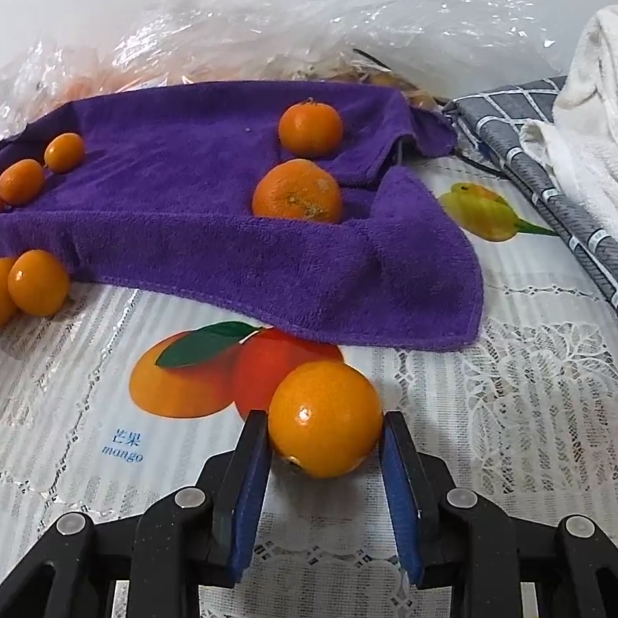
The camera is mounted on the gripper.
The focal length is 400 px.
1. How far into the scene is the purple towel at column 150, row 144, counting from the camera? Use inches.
11.0 inches.
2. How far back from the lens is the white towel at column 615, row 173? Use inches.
6.6 inches.
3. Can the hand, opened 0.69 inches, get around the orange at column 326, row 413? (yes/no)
No.
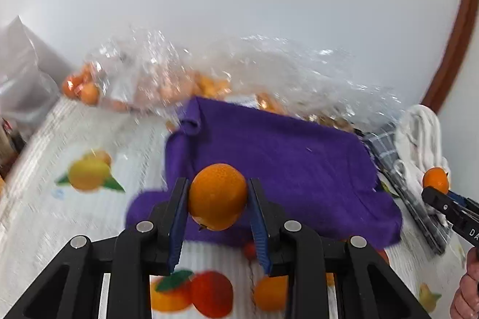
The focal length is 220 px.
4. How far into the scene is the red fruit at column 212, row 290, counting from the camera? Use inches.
6.7 inches.
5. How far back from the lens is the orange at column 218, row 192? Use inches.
4.1 inches.
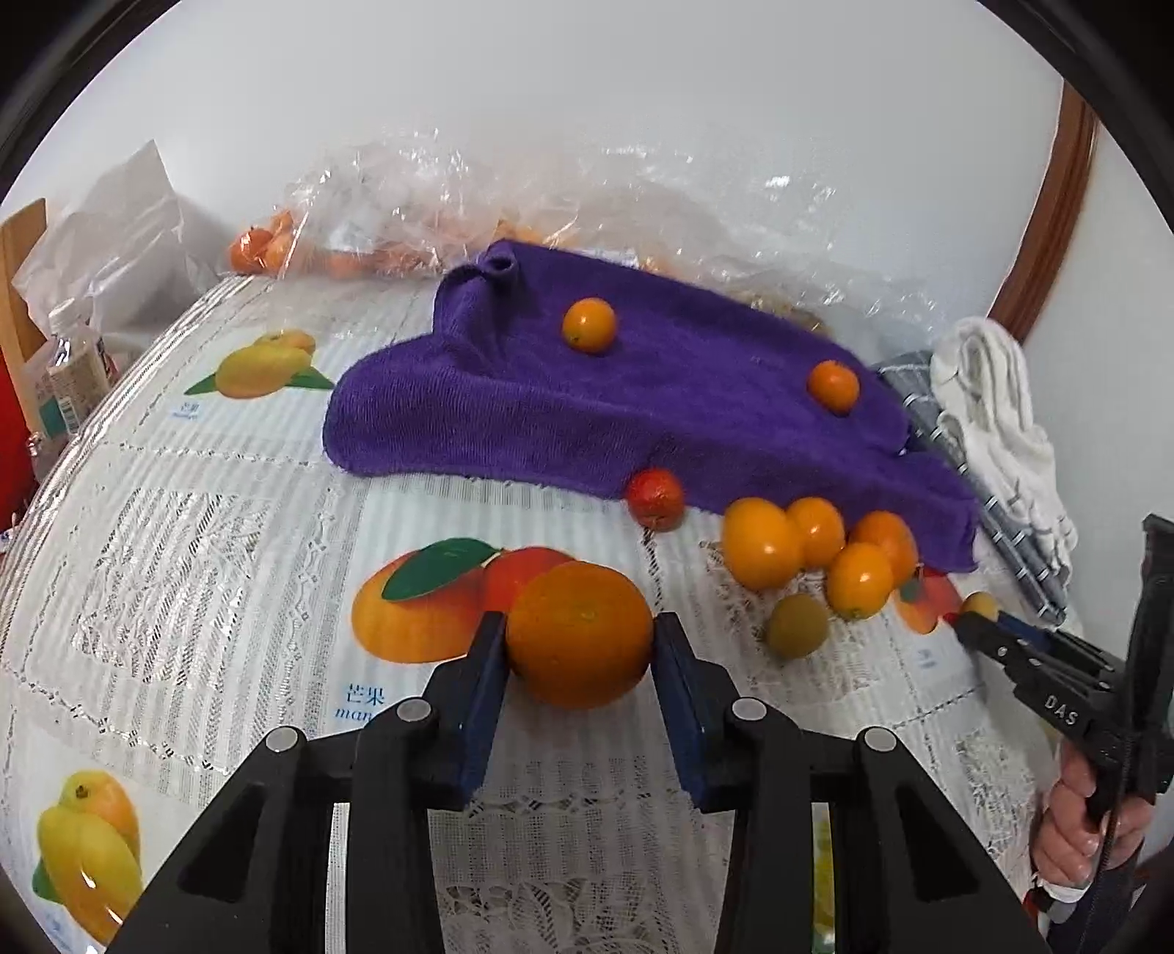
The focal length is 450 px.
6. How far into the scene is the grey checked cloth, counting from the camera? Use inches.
14.4 inches.
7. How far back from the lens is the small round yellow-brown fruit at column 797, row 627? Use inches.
5.6 inches.
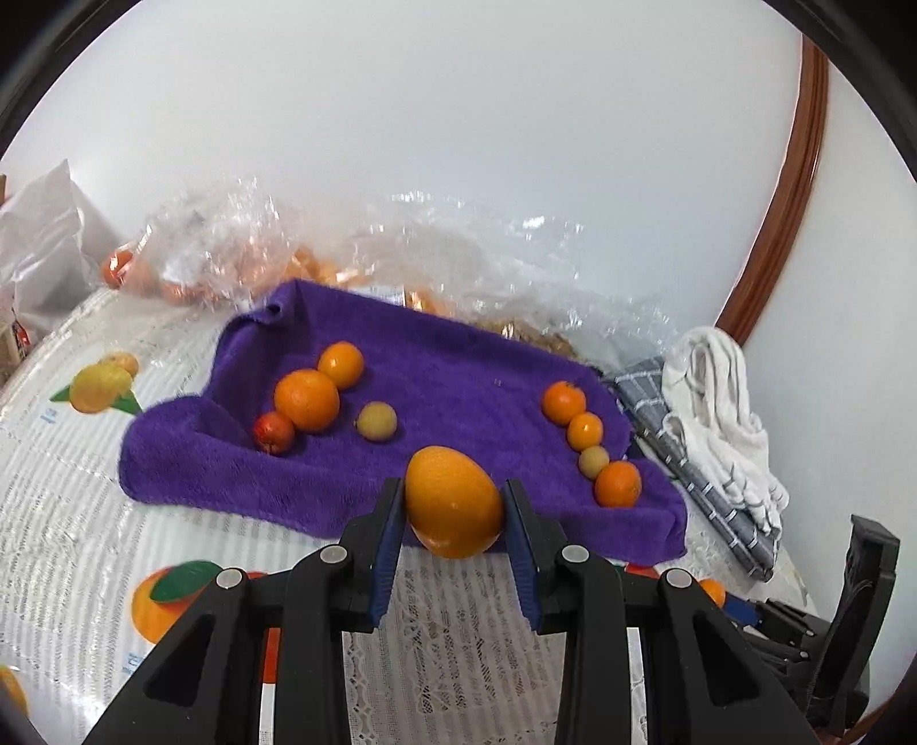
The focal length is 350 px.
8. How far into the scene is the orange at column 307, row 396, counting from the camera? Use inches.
7.5 inches.
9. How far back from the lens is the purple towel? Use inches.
12.0 inches.
